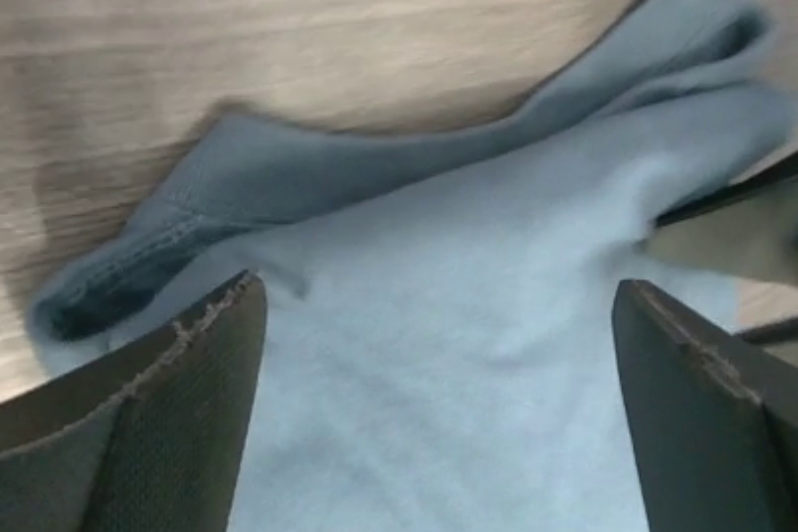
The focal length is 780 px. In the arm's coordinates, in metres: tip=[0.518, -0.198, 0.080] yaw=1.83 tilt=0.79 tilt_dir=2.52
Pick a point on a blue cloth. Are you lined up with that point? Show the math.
Blue cloth: pixel (441, 499)
Spot straight below the gripper: (295, 182)
Error right in the picture ≈ 0.032 m
Error up in the picture ≈ -0.109 m
Picture right, in the arm's axes = (cos(yaw), sin(yaw)) = (cos(1.83), sin(1.83)) = (-0.256, 0.967)
Picture up, in the arm's axes = (-sin(yaw), cos(yaw)) = (-0.967, -0.256)
Move = error right * picture right + error up * picture up = 0.032 * (-0.256, 0.967) + (-0.109) * (-0.967, -0.256) = (0.097, 0.059) m
Target = tip + move = (0.518, -0.198) + (0.097, 0.059) = (0.615, -0.139) m
Distance to move = sqrt(0.097^2 + 0.059^2) = 0.114 m
Lined up (within 0.02 m)? 0.114 >= 0.02, so no
